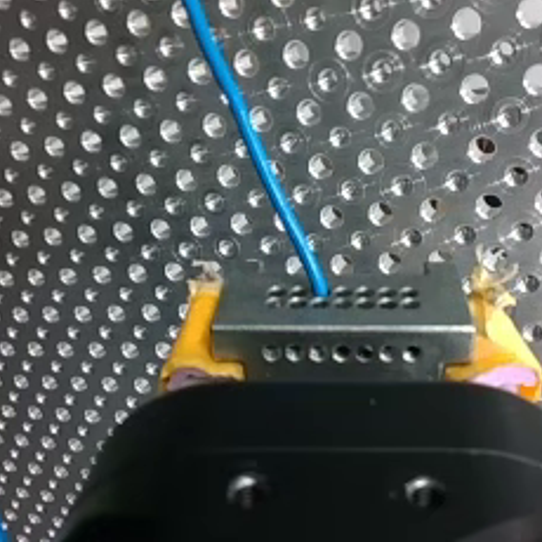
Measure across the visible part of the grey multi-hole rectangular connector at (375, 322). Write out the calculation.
Physical size ~ 4.3 cm
Endpoints: (212, 327), (469, 320)
Size in pixels = sqrt((469 - 212)**2 + (327 - 320)**2) = 257 px
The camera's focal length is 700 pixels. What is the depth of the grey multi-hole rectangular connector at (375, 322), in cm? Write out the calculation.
Distance = focal length * physical size / size in pixels = 700 * 4.3 / 257 = 11.7 cm
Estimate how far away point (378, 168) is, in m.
0.253
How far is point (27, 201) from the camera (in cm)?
32.2
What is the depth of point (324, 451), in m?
0.079
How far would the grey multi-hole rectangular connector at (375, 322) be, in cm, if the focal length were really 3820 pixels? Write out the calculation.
Distance = focal length * physical size / size in pixels = 3820 * 4.3 / 257 = 63.9 cm
